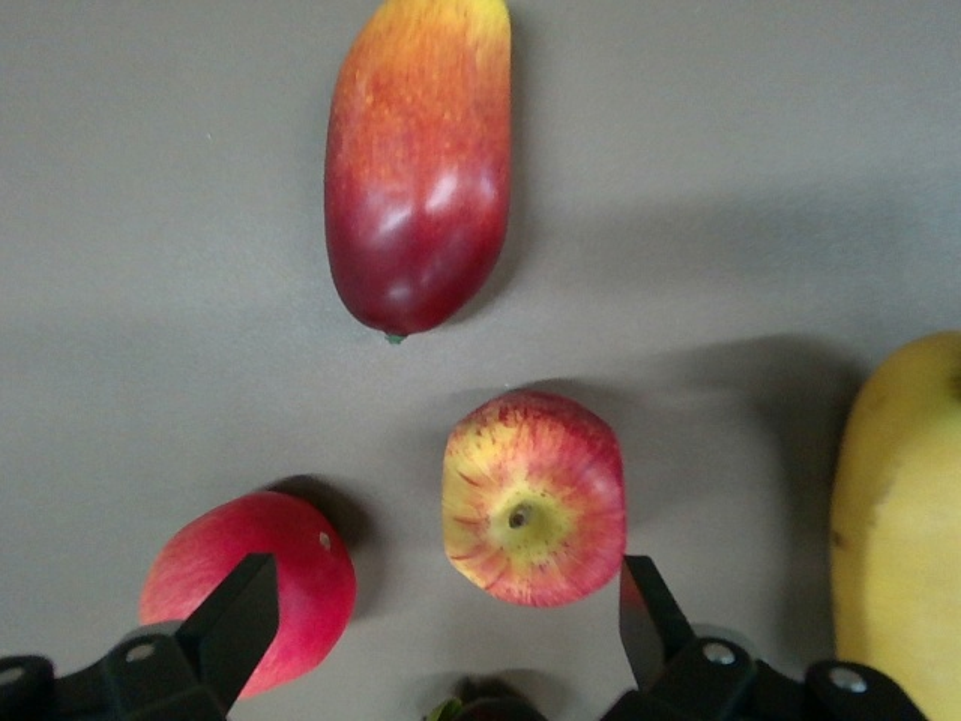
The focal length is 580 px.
1. Am I, at my fingertips, closer than 18 mm to the apple at pixel (532, 506)? Format: JSON
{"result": false}
2. Give the horizontal offset in the image from the fingertips to the banana at pixel (895, 496). Measure in millimetres. Format: JSON Positive means right.
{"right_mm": 145}
3. The banana at pixel (895, 496) — how far ahead of the fingertips along the approach axis, in millimetres? Format: JSON
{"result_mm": 27}
